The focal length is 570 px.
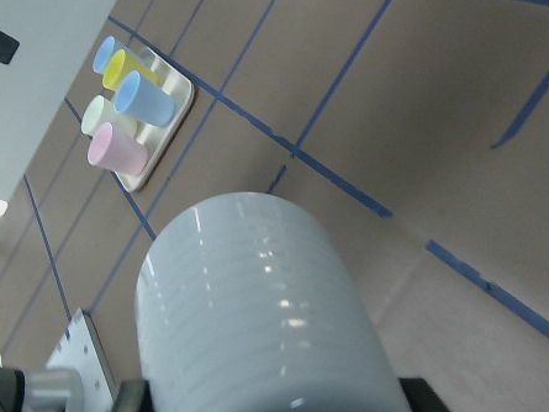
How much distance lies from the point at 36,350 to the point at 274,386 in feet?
3.524

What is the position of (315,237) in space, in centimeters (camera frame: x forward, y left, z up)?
(16.4, -1.1, -0.9)

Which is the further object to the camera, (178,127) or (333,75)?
(178,127)

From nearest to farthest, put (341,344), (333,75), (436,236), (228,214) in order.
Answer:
(341,344) → (228,214) → (436,236) → (333,75)

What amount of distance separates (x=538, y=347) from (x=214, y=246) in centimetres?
36.3

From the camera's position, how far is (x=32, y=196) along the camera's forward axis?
1.396 metres

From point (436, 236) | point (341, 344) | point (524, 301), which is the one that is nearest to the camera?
point (341, 344)

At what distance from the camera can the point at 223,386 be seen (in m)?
0.116

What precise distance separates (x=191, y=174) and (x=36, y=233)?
0.594m

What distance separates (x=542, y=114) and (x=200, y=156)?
19.96 inches

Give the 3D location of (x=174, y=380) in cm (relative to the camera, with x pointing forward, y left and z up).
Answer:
(12.8, 2.2, -3.9)

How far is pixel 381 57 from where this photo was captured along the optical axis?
2.168 ft

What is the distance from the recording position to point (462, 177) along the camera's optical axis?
20.94 inches

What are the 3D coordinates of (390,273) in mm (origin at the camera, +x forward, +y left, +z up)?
(550, -108, -63)

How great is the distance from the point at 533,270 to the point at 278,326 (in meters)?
0.387

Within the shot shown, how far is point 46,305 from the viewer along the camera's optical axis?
3.606ft

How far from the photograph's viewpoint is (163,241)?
0.553 ft

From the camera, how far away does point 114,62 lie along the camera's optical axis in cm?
105.0

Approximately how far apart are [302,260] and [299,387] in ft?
0.139

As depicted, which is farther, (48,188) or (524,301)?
(48,188)

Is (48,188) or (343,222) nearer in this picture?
(343,222)

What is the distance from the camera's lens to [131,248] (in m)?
0.931

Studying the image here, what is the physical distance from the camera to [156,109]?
95.7 centimetres
